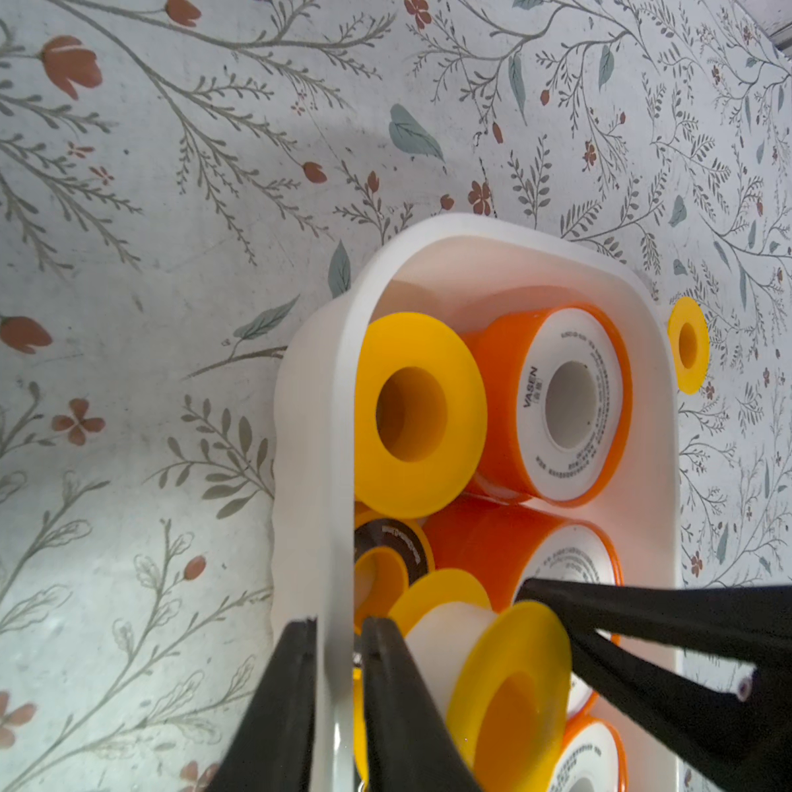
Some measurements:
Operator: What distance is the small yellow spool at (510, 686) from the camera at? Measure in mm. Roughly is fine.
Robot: around 109 mm
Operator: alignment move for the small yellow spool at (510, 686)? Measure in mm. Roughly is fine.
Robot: right 39 mm / down 22 mm
